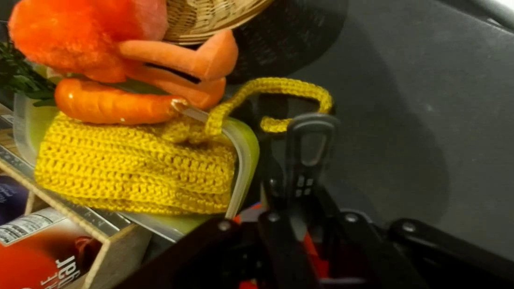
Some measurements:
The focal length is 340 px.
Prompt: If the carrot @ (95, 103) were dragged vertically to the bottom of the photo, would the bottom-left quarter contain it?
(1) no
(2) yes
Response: 2

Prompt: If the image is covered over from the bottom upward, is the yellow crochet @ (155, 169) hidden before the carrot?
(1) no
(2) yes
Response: 2

